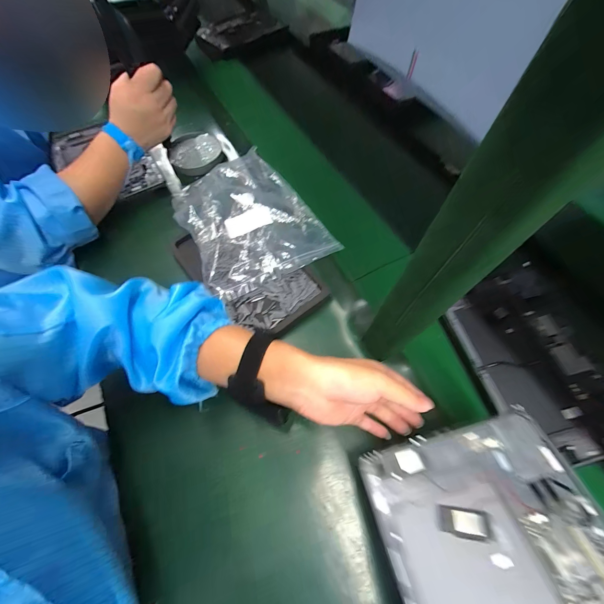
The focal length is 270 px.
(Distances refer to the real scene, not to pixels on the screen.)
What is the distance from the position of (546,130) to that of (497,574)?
298mm

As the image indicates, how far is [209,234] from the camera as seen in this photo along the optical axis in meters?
0.475

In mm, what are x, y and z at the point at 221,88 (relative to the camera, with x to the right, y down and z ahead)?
(-236, -626, 804)

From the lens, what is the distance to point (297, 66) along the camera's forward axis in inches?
33.47

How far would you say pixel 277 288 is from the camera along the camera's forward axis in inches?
16.47

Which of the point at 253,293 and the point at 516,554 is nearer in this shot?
the point at 516,554

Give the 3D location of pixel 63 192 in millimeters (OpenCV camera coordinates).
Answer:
(-340, -157, 392)

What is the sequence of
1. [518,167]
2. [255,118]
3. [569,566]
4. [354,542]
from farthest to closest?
[255,118] > [354,542] > [569,566] > [518,167]

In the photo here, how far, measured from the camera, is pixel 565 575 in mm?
199

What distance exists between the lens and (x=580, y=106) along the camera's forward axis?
0.107 metres

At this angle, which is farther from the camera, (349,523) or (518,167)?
(349,523)

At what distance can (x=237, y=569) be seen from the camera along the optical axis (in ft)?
0.974

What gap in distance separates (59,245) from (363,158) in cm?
94.2

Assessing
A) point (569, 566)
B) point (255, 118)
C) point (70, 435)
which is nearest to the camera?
point (569, 566)

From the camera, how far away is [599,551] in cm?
20.4

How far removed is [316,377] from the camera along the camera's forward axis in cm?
22.9

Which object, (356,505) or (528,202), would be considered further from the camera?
(356,505)

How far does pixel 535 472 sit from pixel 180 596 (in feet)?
1.206

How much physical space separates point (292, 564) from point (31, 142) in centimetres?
80.6

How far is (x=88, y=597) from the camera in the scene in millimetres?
199

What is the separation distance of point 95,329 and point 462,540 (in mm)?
351

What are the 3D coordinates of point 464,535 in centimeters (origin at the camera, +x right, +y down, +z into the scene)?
(13.2, 18.9, 22.2)

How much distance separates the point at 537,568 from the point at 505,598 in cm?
3.2
